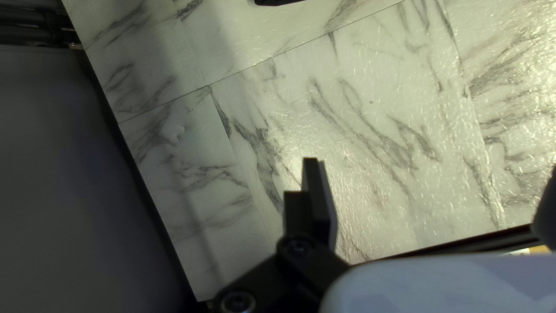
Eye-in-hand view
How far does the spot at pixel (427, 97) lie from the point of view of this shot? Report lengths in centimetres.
About 47.5 cm.

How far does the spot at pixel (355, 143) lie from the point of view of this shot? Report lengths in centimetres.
About 50.5 cm.

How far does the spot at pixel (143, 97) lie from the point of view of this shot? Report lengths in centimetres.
About 55.4 cm.

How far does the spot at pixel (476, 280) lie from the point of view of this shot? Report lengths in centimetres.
About 7.2 cm.

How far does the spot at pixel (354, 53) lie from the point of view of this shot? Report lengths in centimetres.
About 48.2 cm.

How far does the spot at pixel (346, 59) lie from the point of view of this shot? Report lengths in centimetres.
About 48.6 cm.

